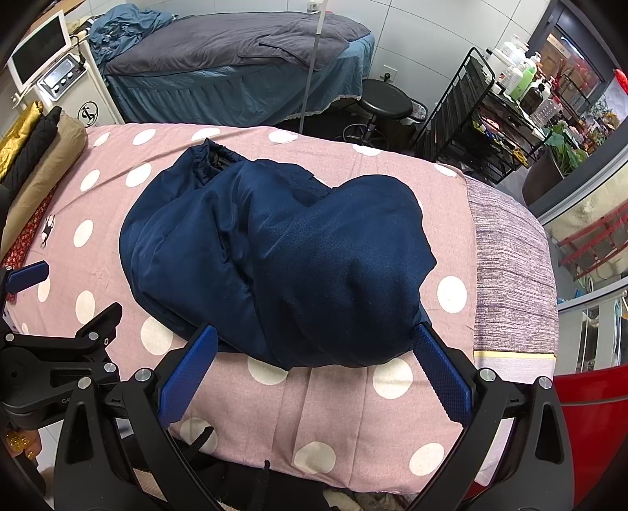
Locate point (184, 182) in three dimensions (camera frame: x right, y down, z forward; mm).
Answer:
(-239, -131, 378)

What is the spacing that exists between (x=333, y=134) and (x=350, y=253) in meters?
1.419

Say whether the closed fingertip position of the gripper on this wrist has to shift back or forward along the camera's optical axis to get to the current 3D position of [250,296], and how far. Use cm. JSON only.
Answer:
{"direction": "forward", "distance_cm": 7.6}

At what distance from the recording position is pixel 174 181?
0.366 meters

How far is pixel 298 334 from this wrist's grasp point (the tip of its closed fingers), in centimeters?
5.2

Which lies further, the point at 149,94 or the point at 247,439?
the point at 149,94

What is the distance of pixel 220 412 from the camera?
27.5cm

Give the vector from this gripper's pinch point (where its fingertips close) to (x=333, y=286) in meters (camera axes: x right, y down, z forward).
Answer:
(0.008, -0.019, 0.005)

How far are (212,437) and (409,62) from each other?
1.683 metres

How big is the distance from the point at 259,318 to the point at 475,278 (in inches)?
15.11

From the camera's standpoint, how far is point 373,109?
36.45 inches

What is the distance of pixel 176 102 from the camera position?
3.130ft

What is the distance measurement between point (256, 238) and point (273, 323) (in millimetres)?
69

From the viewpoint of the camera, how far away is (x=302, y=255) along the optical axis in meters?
0.142

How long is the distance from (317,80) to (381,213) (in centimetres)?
86.6

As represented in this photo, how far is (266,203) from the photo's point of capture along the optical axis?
6.69 inches

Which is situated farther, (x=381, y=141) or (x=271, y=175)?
(x=381, y=141)

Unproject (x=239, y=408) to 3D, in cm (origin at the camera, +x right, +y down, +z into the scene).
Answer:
(-11.0, 22.1, 28.3)

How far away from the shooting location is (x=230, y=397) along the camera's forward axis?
287mm

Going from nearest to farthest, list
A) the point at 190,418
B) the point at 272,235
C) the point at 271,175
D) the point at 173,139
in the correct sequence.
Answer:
the point at 272,235 < the point at 271,175 < the point at 190,418 < the point at 173,139

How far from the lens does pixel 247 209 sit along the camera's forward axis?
0.588 ft

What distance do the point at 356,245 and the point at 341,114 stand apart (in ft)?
5.352

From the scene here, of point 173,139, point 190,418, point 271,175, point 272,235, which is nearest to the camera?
point 272,235

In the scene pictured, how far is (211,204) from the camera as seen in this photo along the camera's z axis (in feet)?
0.637

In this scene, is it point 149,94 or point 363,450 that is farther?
point 149,94

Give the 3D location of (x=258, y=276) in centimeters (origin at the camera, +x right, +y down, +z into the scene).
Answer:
(-4.1, 1.5, 16.8)

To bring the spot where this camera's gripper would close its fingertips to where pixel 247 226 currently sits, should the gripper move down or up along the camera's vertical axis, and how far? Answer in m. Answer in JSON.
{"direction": "up", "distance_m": 0.059}
